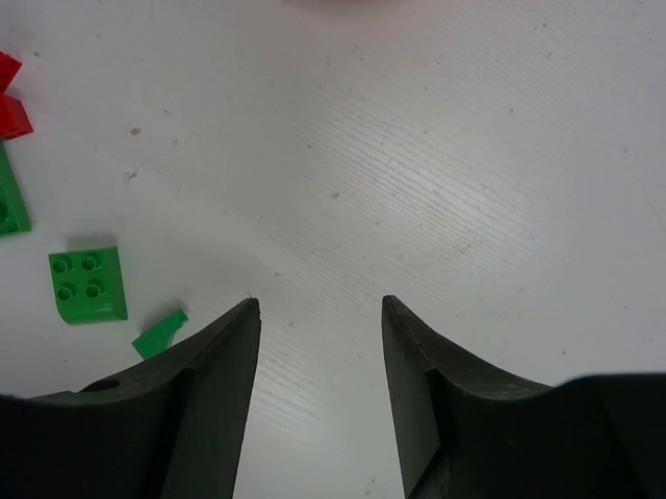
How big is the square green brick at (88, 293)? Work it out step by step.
Physical size ≈ 4.4 cm
Edges: (82, 251), (93, 322)
Size in the image = sqrt((93 - 82)^2 + (322 - 251)^2) = 72 px
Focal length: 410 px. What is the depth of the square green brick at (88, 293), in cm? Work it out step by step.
Distance = focal length * physical size / size in the image = 410 * 4.4 / 72 = 25.1 cm
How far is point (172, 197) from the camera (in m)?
0.257
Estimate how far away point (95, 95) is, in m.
0.247
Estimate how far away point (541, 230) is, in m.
0.282
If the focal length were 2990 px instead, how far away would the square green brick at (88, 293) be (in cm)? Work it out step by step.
Distance = focal length * physical size / size in the image = 2990 * 4.4 / 72 = 182.7 cm
